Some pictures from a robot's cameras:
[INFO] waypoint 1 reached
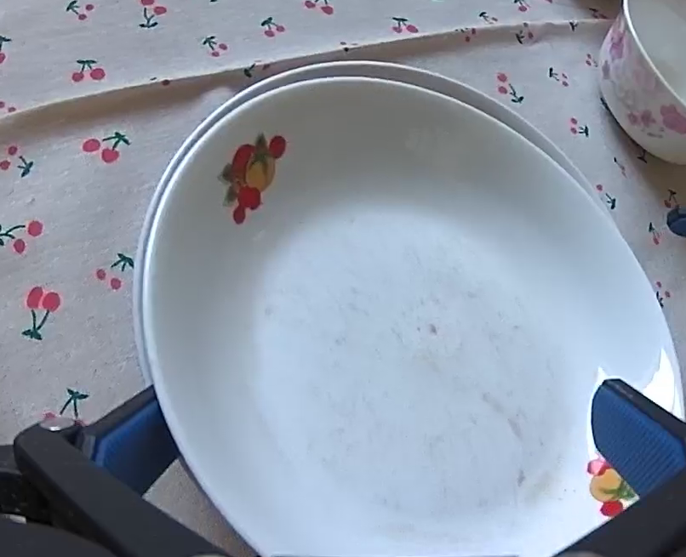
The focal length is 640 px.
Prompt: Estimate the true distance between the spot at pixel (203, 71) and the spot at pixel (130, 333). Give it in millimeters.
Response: ~109 millimetres.

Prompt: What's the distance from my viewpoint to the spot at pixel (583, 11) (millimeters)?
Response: ~345 millimetres.

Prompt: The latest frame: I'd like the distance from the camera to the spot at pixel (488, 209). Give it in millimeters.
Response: ~209 millimetres.

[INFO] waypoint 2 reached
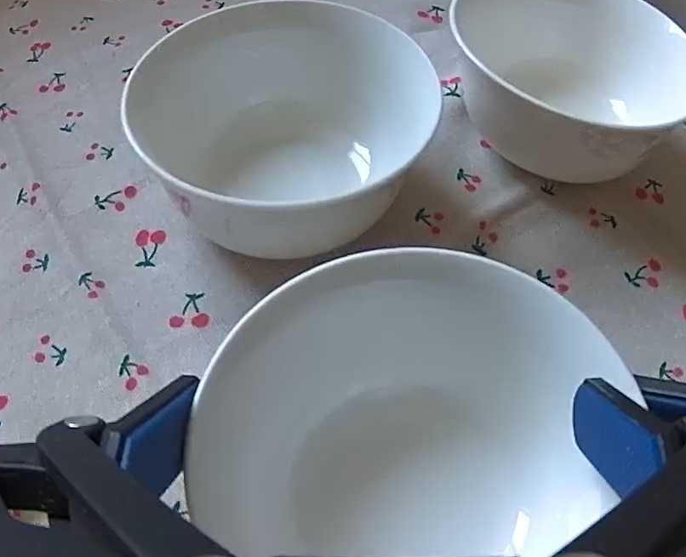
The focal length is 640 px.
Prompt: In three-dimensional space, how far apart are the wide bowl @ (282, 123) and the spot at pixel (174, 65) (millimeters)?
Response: ~56 millimetres.

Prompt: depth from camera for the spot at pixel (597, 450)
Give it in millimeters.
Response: ~124 millimetres.

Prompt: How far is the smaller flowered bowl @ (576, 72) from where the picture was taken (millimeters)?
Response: ~278 millimetres.

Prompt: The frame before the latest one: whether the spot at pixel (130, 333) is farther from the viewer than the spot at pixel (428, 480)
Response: Yes.

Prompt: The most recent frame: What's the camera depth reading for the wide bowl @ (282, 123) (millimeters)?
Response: ~259 millimetres.

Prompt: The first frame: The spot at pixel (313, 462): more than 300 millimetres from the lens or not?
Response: No.

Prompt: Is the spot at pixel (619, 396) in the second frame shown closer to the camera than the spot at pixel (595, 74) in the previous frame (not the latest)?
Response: Yes.

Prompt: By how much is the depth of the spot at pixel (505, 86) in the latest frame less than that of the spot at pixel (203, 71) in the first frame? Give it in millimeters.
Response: 34 millimetres.

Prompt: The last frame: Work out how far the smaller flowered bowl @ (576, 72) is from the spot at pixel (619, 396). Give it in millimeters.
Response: ~202 millimetres.

